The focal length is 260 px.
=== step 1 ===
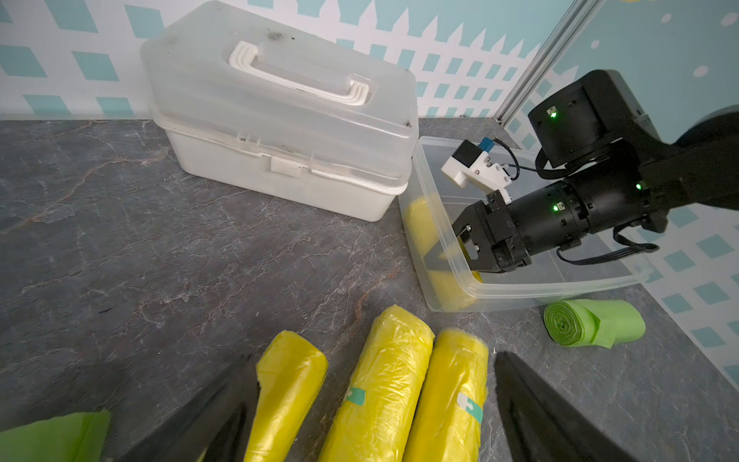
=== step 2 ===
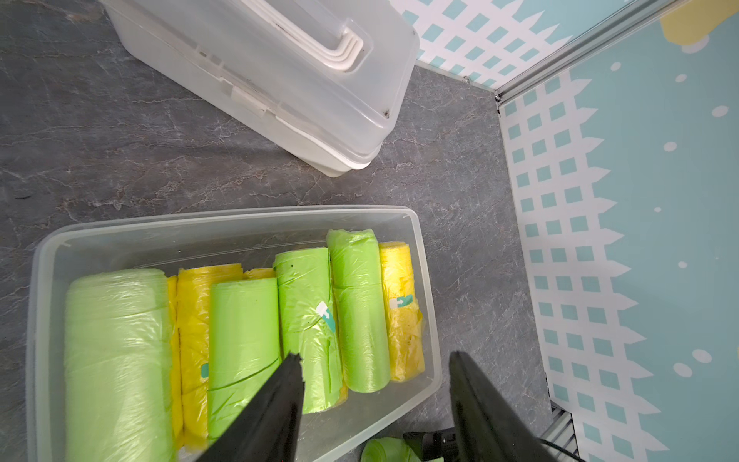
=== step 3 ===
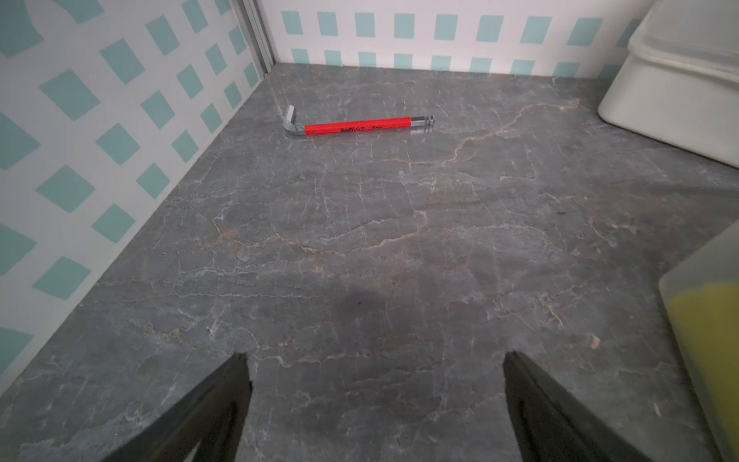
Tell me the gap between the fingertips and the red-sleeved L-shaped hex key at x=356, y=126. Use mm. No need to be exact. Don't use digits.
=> two hundred sixty-four millimetres
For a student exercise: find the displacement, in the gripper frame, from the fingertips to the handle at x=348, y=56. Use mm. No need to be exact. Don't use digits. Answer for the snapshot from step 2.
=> left: twenty-two millimetres; up: one hundred nine millimetres; forward: two hundred eight millimetres
